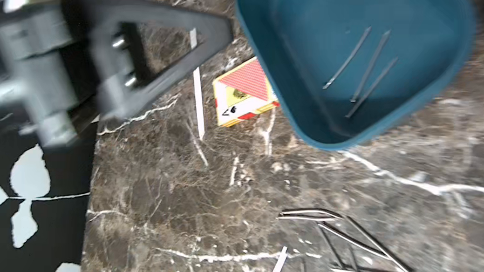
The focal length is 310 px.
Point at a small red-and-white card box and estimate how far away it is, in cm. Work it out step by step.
Pixel: (246, 100)
Endpoints: (228, 70), (250, 118)
Size in the image = sqrt((250 - 228)^2 + (118 - 70)^2) = 53 px
True size: about 7.1 cm
Distance from the camera = focal length * true size / size in the image = 310 * 7.1 / 53 = 41.5 cm
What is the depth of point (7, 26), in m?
0.142
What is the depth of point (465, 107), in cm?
27.2
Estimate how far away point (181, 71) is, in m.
0.186
